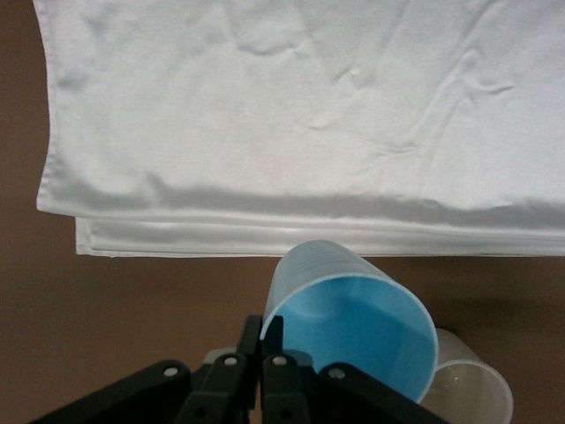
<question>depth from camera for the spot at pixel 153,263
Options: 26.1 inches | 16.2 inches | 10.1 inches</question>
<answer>16.2 inches</answer>
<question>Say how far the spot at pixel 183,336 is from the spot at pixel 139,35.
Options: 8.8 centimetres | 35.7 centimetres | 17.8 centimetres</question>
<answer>35.7 centimetres</answer>
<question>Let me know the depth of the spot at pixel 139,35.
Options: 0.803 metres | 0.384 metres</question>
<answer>0.384 metres</answer>
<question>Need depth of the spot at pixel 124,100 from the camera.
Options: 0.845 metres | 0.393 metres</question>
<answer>0.393 metres</answer>
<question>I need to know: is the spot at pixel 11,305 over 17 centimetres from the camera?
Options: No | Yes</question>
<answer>Yes</answer>
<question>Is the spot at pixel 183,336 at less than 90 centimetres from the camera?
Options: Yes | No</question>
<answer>Yes</answer>
